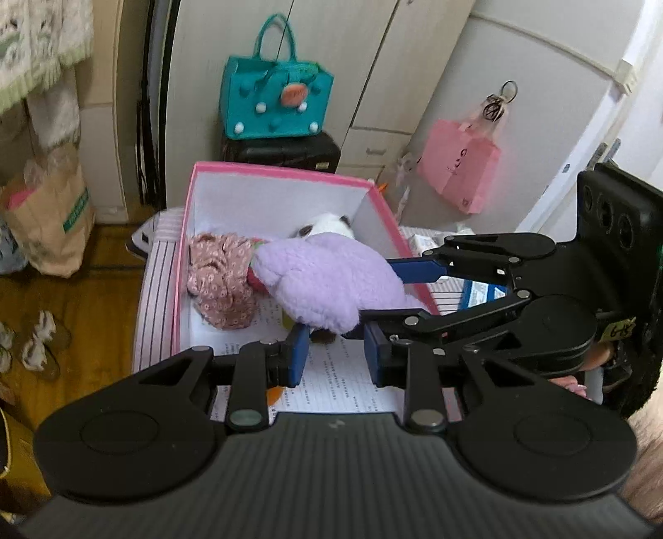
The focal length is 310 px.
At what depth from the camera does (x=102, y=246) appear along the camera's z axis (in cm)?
96.2

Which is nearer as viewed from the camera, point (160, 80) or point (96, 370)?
point (160, 80)

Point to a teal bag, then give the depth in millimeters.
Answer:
[276,104], 753 millimeters

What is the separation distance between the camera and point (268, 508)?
1.34 inches

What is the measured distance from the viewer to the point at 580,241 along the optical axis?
0.16 metres

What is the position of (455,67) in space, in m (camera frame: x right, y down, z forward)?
(0.502, -0.781, 1.040)

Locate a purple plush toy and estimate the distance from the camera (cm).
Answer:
(323, 282), 14.8 cm

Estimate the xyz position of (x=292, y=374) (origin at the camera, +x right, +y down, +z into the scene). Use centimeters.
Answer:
(-1.5, 4.4, 10.8)

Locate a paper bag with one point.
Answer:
(50,224)

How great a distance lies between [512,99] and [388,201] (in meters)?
0.72

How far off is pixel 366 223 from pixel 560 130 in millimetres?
817

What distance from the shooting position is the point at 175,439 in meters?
0.05

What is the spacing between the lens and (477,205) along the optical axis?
1001mm

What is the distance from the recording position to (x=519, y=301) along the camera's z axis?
0.14 meters

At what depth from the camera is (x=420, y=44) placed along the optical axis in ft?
3.06

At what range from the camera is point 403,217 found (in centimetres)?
144.9

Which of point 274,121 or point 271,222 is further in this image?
point 274,121

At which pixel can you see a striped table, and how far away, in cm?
[160, 265], 31.1 cm

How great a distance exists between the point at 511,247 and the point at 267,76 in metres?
0.72

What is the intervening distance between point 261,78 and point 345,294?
0.72 m

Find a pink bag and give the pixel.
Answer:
(460, 174)

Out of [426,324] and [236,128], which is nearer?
[426,324]

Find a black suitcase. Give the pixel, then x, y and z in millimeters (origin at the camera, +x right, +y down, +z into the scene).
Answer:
(282, 151), at (-146, -294, 832)
